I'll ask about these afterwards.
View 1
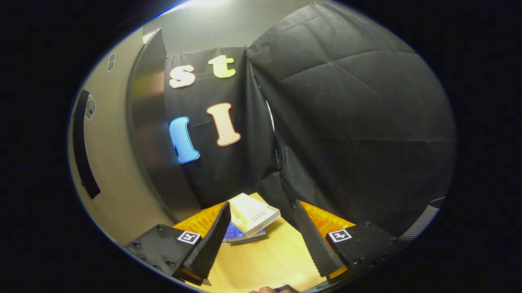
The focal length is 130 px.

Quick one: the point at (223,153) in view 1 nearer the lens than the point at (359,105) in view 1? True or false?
False.
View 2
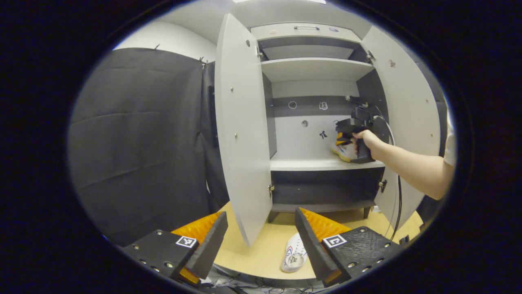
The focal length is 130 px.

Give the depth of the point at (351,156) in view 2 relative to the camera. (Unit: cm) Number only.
39.9
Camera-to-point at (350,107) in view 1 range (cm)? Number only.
36.8
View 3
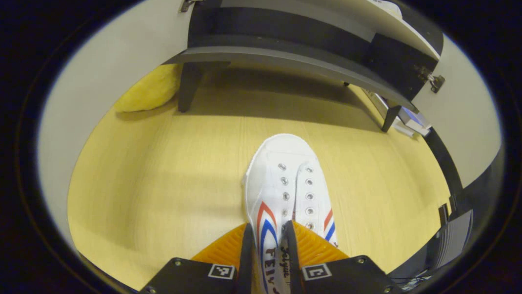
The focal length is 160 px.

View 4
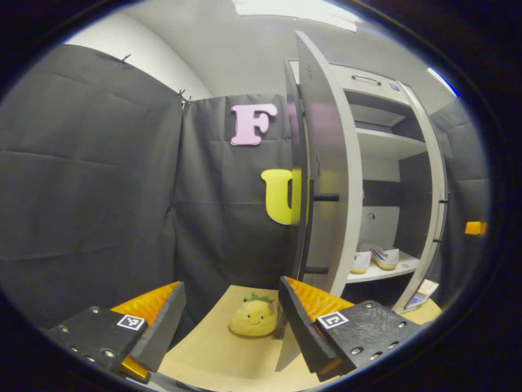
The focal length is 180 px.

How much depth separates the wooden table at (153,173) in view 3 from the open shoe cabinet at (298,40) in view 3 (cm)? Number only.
16.9
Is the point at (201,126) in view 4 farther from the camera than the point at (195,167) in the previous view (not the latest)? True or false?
True.
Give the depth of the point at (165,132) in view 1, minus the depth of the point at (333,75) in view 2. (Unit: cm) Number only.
-8.8
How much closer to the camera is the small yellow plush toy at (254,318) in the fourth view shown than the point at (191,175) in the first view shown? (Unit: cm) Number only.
13.4
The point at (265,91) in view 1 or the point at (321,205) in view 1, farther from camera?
point at (265,91) in view 1
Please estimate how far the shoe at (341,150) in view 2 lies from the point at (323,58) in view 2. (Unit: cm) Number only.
45.1
